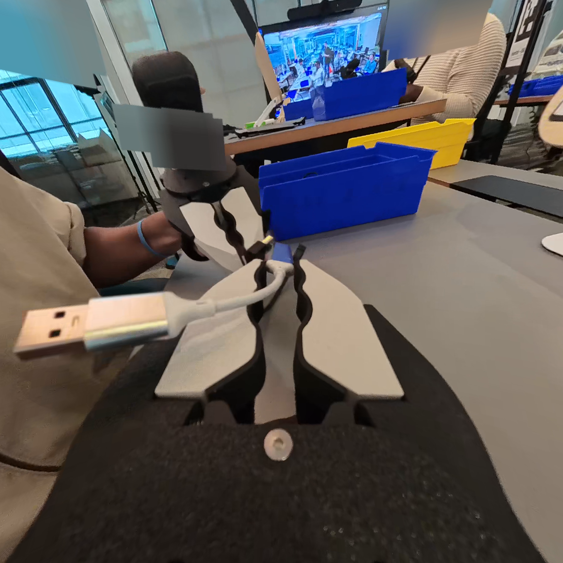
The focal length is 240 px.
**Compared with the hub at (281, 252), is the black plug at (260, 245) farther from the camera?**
Yes.

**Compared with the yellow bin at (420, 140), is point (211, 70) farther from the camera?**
Yes.

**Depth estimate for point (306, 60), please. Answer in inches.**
Roughly 123.4in.

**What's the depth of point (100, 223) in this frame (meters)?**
About 3.618m.

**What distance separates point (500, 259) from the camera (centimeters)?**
Maybe 29.0cm.

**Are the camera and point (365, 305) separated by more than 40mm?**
Yes.

